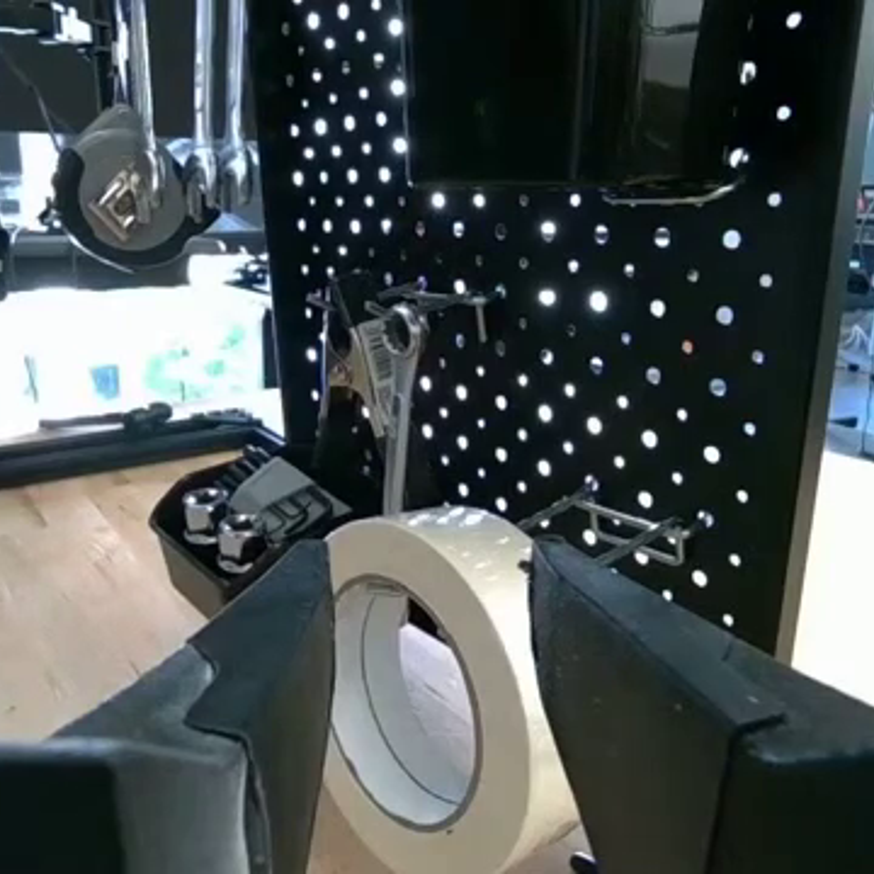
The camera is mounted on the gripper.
Question: Say how far the tool tip is from the pale tape roll seen at (438, 821).
Answer: about 7.0 in

